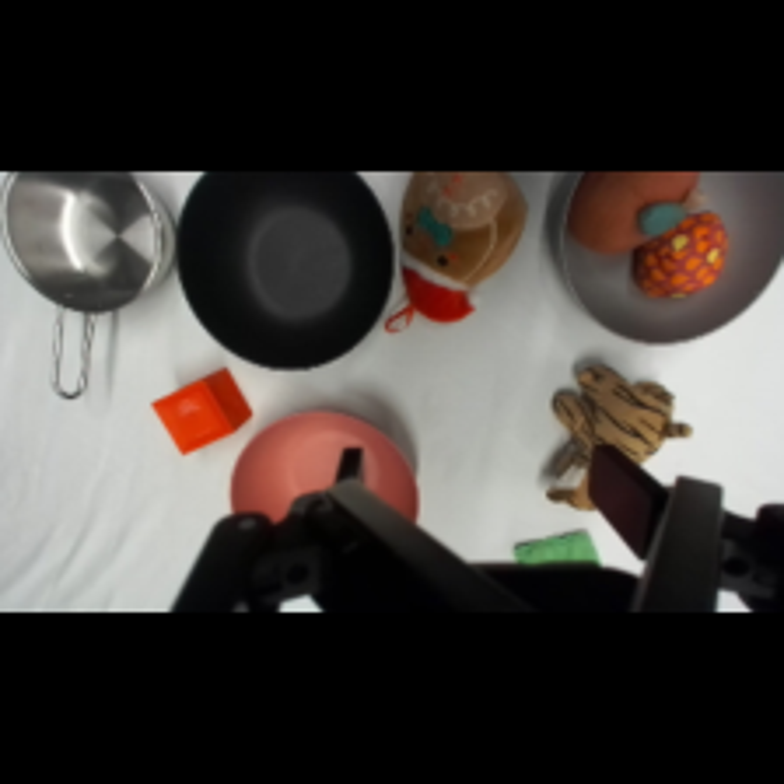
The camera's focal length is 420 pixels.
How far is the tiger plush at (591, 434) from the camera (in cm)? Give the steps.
Actual span ≈ 13.2 cm
Edges: (546, 470), (656, 384)
Span in the image = √((656 − 546)² + (470 − 384)²) = 140 px
Distance from the camera = focal length × actual span / span in the image = 420 × 13.2 / 140 = 39.6 cm
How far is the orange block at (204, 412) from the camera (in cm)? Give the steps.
Actual span ≈ 5.7 cm
Edges: (190, 383), (218, 439)
Span in the image = √((218 − 190)² + (439 − 383)²) = 63 px
Distance from the camera = focal length × actual span / span in the image = 420 × 5.7 / 63 = 38.0 cm
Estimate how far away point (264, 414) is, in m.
0.436
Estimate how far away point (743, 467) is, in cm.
43.9
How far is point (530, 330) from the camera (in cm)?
40.8
